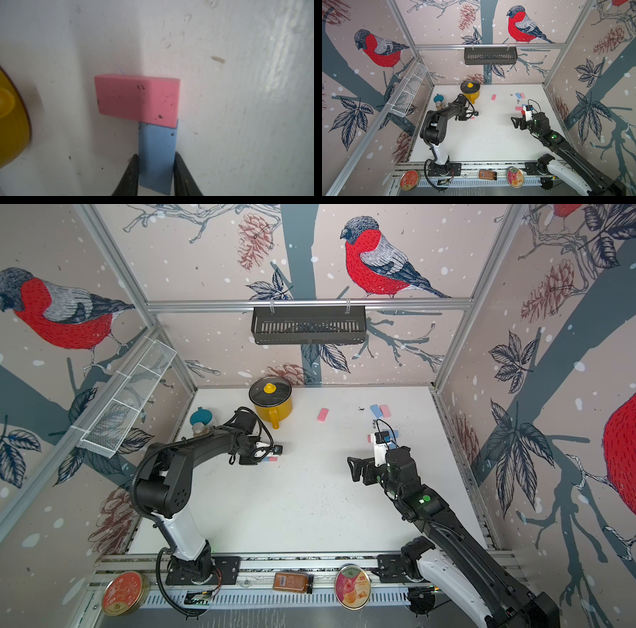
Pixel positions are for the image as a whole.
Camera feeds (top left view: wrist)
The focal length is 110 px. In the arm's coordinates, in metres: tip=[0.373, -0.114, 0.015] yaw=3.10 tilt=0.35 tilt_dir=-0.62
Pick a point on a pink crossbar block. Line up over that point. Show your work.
Pink crossbar block: pixel (137, 99)
Going straight down, the gripper lands at: (156, 158)
Gap right in the image ≈ -0.010 m
Gap up in the image ≈ 0.052 m
Image right, in the arm's axes = (cos(yaw), sin(yaw)) = (cos(3.10), sin(3.10)) = (-0.999, 0.042)
Image up, in the arm's axes = (-sin(yaw), cos(yaw)) = (-0.042, -0.999)
Move = gap right × image right + gap up × image up = -0.010 × (-0.999, 0.042) + 0.052 × (-0.042, -0.999) = (0.008, -0.052) m
Goal = tip + move = (0.373, -0.114) + (0.008, -0.052) = (0.381, -0.166) m
Distance to move = √(0.008² + (-0.052)²) = 0.053 m
Lined up to begin with (within 0.02 m)? 0.053 ≥ 0.02, so no
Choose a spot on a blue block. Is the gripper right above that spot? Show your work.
Blue block: pixel (157, 139)
Going straight down, the gripper lands at: (156, 158)
Gap right in the image ≈ 0.003 m
Gap up in the image ≈ 0.025 m
Image right, in the arm's axes = (cos(yaw), sin(yaw)) = (cos(3.10), sin(3.10)) = (-0.999, 0.042)
Image up, in the arm's axes = (-sin(yaw), cos(yaw)) = (-0.042, -0.999)
Move = gap right × image right + gap up × image up = 0.003 × (-0.999, 0.042) + 0.025 × (-0.042, -0.999) = (-0.004, -0.025) m
Goal = tip + move = (0.373, -0.114) + (-0.004, -0.025) = (0.369, -0.139) m
Distance to move = √((-0.004)² + (-0.025)²) = 0.025 m
Lined up (within 0.02 m)? 0.025 ≥ 0.02, so no
